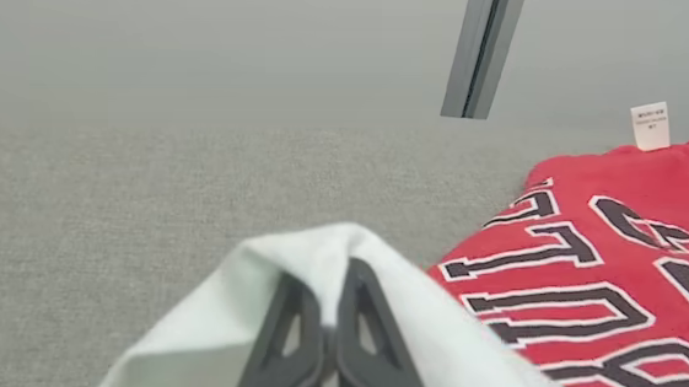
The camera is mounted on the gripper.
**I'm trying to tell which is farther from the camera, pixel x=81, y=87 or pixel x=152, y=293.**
pixel x=81, y=87

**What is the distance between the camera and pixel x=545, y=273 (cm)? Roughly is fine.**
23

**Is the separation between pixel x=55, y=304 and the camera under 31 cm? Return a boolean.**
True

